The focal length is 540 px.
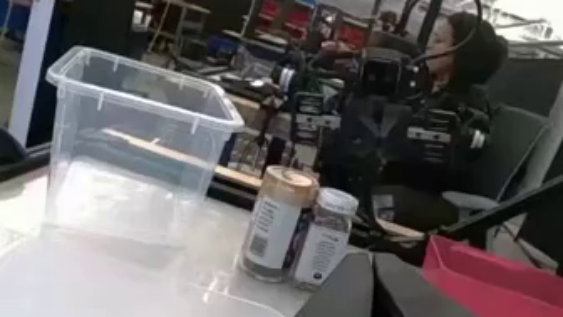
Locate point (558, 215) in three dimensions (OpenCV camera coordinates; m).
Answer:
(0.410, 0.084, 0.766)

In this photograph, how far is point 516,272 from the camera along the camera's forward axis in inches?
26.51

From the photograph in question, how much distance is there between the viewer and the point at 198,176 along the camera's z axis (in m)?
0.56

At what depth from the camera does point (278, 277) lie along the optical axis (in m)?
0.58

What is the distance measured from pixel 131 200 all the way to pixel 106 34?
2741mm

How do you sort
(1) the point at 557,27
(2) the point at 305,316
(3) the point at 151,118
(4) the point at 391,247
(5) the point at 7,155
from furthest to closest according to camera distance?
1. (1) the point at 557,27
2. (4) the point at 391,247
3. (5) the point at 7,155
4. (3) the point at 151,118
5. (2) the point at 305,316

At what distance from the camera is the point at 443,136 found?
60.3 cm

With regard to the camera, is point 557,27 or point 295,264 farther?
point 557,27

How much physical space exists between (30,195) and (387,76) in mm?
411

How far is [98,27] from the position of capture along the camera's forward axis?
3026 mm

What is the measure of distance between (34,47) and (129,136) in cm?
256.5

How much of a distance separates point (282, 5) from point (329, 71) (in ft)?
13.15

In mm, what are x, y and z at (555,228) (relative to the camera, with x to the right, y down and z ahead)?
(408, 104, 771)

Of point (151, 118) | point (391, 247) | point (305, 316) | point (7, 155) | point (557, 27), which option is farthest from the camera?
point (557, 27)

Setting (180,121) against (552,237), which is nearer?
(180,121)

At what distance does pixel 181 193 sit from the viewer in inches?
22.30

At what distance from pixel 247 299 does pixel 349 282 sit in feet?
1.50

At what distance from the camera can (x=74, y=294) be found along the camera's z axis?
0.45m

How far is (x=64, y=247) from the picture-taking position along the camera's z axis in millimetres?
520

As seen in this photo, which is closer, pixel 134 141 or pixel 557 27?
pixel 134 141

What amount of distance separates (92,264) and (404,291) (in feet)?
1.53

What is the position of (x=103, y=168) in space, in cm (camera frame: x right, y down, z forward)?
(-17.3, 1.1, 54.6)

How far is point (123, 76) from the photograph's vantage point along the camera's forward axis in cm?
72.9
